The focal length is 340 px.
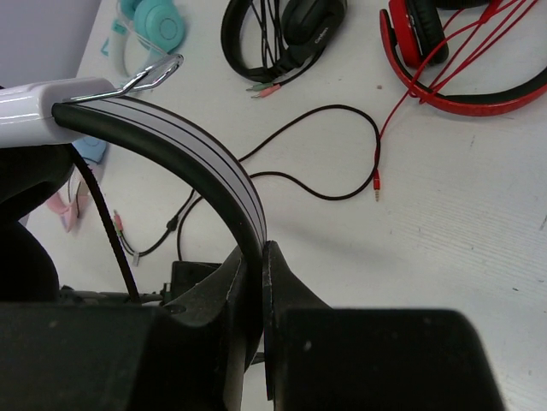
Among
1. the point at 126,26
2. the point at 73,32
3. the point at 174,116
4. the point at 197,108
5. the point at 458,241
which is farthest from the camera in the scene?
the point at 73,32

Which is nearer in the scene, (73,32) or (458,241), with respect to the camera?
(458,241)

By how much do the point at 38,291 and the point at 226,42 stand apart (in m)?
0.46

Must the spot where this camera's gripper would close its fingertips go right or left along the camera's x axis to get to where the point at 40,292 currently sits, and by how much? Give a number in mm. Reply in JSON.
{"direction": "left", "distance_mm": 108}

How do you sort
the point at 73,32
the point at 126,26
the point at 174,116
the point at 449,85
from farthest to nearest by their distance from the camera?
the point at 73,32 > the point at 126,26 > the point at 449,85 > the point at 174,116

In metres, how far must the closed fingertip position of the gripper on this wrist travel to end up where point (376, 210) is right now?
0.28

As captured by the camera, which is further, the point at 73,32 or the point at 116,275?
the point at 73,32

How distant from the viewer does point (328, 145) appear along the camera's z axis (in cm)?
43.5

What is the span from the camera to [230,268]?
10.6 centimetres

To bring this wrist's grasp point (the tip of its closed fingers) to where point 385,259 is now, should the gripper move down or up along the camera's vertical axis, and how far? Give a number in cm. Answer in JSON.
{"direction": "down", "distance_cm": 3.8}

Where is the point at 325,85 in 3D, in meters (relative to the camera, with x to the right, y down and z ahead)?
(0.070, -0.169, 0.451)

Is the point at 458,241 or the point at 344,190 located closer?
the point at 458,241

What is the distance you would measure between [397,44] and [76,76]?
2.387 feet

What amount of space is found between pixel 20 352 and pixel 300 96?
47.2cm

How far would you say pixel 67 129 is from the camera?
98 millimetres

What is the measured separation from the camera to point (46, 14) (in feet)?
2.35

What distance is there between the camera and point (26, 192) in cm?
12.4

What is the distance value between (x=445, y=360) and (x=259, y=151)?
0.47m

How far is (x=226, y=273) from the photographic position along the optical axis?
0.10 meters

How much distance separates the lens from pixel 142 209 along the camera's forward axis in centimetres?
58.9

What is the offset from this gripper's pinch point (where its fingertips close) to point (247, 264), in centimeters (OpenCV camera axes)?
(-0.2, 0.1, -4.0)

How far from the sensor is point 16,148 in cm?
10.9

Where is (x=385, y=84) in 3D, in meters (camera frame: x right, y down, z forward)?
(0.137, -0.155, 0.411)

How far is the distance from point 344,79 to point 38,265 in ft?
1.31

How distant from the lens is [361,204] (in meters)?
0.40

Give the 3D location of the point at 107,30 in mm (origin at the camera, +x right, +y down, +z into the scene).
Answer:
(-366, -395, 728)
